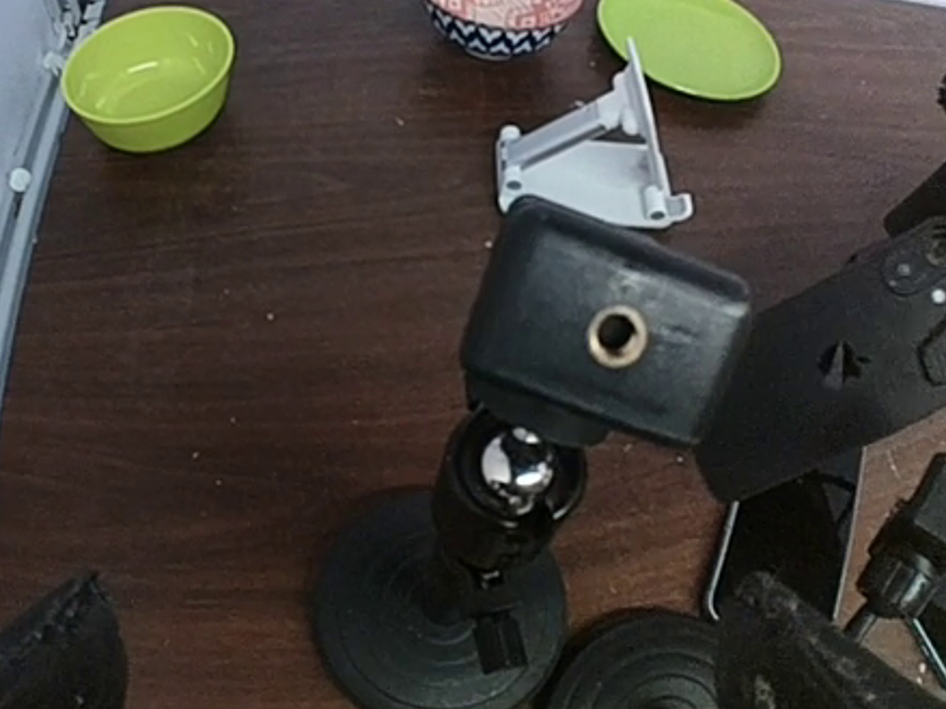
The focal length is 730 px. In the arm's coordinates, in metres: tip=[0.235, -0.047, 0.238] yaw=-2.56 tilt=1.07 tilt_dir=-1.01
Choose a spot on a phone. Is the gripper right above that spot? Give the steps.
Phone: pixel (789, 531)
Spot straight below the gripper: (395, 688)
Gap right in the image ~ 0.196 m
Gap up in the image ~ 0.064 m
Image right, in the arm's axes = (cos(yaw), sin(yaw)) = (cos(-2.56), sin(-2.56)) = (-0.836, -0.549)
Image up, in the arm's axes = (-sin(yaw), cos(yaw)) = (0.549, -0.836)
Move = gap right * image right + gap up * image up = 0.196 * (-0.836, -0.549) + 0.064 * (0.549, -0.836) = (-0.129, -0.161) m
New position = tip + move = (0.235, -0.047) + (-0.129, -0.161) = (0.106, -0.208) m
Distance to move = sqrt((-0.129)**2 + (-0.161)**2) = 0.206 m
Lined up (within 0.02 m)? 0.206 >= 0.02, so no
